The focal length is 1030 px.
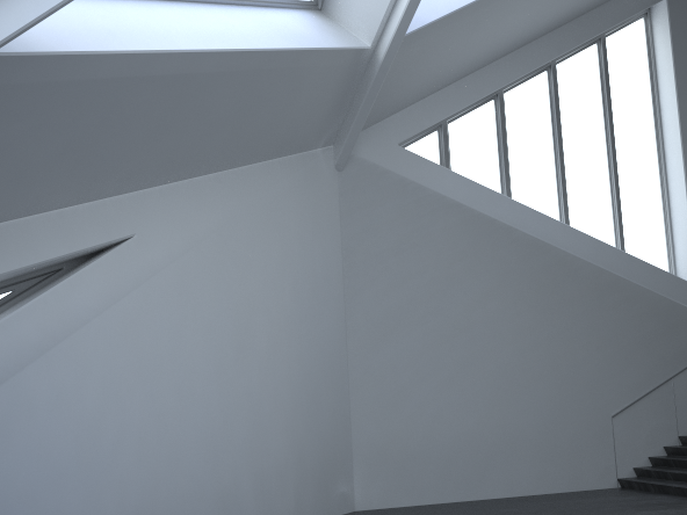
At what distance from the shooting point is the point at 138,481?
10.9m

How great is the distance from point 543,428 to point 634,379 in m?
2.24

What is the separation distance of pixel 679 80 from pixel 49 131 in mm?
15016

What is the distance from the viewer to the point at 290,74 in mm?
13521

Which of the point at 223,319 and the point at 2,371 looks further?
the point at 223,319

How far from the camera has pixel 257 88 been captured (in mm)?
12885

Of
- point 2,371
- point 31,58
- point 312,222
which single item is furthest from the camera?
point 312,222

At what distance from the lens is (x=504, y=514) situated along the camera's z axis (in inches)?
587

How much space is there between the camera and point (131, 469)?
35.6ft

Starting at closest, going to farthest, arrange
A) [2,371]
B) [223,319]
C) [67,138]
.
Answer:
[2,371] < [67,138] < [223,319]

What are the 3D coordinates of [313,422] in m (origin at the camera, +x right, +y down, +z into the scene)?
(-0.44, 2.46, 15.29)

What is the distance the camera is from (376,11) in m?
15.1

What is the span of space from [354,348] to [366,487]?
2244 millimetres

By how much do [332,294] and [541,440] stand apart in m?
4.77

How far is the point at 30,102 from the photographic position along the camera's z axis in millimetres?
8886

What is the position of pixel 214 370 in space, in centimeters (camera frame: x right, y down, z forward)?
(-160, 140, 1269)

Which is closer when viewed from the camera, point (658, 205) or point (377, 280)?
point (377, 280)

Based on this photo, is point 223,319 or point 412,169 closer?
point 223,319

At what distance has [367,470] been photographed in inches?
654

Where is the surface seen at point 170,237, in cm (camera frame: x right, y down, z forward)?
(-206, -24, 1218)

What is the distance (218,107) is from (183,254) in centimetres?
181

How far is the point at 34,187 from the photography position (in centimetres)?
989

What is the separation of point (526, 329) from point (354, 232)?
3689mm
